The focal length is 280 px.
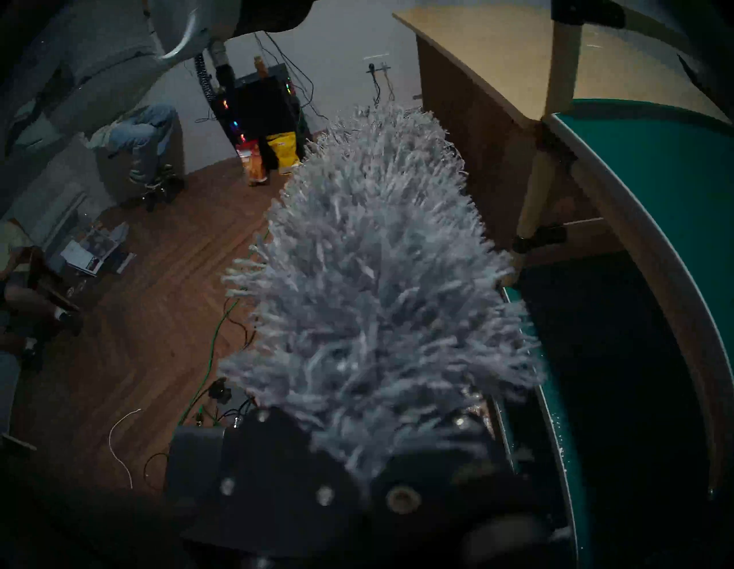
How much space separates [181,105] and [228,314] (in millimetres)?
1844

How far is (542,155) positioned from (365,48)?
6.539 ft

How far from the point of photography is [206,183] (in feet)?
6.812

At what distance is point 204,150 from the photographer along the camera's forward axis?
7.209 feet

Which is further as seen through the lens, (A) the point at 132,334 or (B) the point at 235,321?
(A) the point at 132,334

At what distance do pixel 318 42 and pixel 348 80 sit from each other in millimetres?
331

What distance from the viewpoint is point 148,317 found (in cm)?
133.9

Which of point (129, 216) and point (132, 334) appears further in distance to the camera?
point (129, 216)

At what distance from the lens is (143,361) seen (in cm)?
118.1

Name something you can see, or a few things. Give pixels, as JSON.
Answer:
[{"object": "duster", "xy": [376, 278]}]

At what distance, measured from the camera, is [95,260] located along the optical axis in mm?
1776

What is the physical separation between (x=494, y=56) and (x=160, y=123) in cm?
240.8

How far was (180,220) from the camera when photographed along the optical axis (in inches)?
72.18

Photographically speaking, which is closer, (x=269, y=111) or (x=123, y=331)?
(x=123, y=331)

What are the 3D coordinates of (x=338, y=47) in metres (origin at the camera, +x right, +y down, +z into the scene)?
(-0.163, -1.568, 1.651)

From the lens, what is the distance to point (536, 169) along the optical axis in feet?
1.045

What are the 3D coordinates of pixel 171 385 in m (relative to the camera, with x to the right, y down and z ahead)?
(-0.804, 0.425, 1.075)

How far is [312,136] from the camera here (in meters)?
2.024
